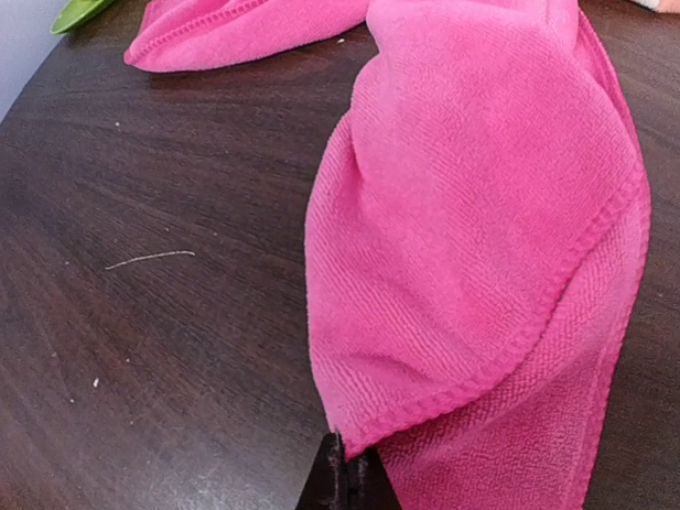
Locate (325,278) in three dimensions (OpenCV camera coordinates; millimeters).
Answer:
(-4, 7, 106)

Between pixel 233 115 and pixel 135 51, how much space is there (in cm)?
10.6

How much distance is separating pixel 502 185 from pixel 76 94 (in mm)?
315

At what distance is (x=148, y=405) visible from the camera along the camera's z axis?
5.00 inches

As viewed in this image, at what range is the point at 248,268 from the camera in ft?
0.44

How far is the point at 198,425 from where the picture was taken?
4.70 inches

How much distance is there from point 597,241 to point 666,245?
45 millimetres

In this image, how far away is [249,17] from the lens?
165 millimetres

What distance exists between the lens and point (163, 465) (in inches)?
4.60

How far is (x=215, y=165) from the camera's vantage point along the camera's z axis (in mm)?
157

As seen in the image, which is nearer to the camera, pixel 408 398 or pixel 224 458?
pixel 408 398

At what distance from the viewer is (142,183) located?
0.17 meters

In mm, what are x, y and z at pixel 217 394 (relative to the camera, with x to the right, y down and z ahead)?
(-43, 50, 122)

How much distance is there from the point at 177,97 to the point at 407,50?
14.1cm

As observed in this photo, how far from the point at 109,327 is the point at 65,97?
0.759ft

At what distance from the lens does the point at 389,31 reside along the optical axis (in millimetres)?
111

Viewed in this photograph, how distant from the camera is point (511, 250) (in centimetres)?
9.5

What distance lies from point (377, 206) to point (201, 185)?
8.7cm

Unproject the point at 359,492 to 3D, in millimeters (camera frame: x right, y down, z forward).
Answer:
(4, 48, 64)

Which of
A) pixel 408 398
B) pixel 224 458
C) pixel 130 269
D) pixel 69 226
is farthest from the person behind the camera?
pixel 69 226

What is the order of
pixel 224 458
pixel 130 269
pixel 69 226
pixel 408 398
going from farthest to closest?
pixel 69 226, pixel 130 269, pixel 224 458, pixel 408 398

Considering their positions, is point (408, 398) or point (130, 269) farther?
point (130, 269)

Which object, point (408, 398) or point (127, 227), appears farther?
point (127, 227)
